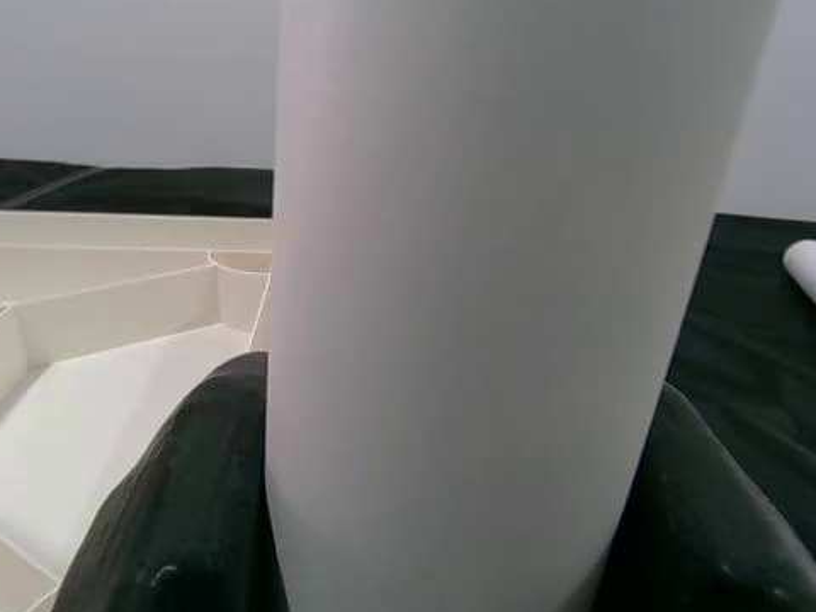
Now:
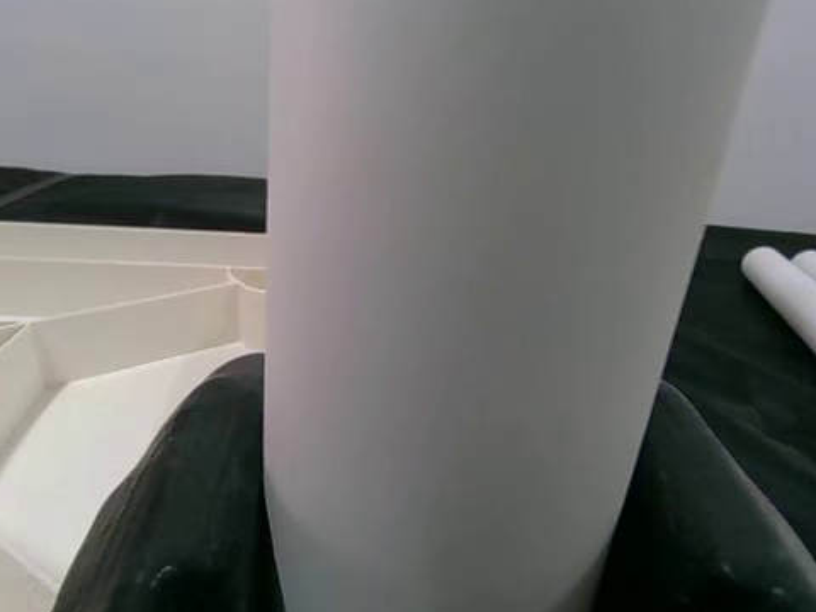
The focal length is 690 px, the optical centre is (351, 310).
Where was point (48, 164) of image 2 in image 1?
[83, 158]
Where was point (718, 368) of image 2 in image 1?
[745, 367]
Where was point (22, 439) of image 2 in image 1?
[4, 420]
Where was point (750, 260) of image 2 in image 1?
[793, 254]
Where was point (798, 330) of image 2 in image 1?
out of view
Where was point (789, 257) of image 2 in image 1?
out of view
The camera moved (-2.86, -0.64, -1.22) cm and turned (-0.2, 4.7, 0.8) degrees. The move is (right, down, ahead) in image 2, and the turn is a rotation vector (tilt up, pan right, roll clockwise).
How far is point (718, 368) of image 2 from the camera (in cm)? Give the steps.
Match in image 1: (745, 367)
Lens distortion: small
Without the rotation = (745, 367) rotated by (0.2, -4.7, -0.8) degrees = (674, 357)
Parallax in x = 674 - 718 = -44 px
Pixels from centre = 674 - 351 = 323 px
Depth = (focal length · move right - pixels from centre · move ahead) / parallax = (690 · (-2.86) - 323 · (-1.22)) / (-44) = (-1973.4 - (-394.06)) / (-44) = -1579.34 / (-44) = 35.9 cm
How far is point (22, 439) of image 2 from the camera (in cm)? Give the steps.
Match in image 1: (4, 420)
Lens distortion: small
Without the rotation = (4, 420) rotated by (0.2, -4.7, -0.8) degrees = (-68, 428)
Parallax in x = -68 - 22 = -90 px
Pixels from centre = -68 - 351 = -419 px
Depth = (focal length · move right - pixels from centre · move ahead) / parallax = (690 · (-2.86) - (-419) · (-1.22)) / (-90) = (-1973.4 - 511.18) / (-90) = -2484.58 / (-90) = 27.6 cm
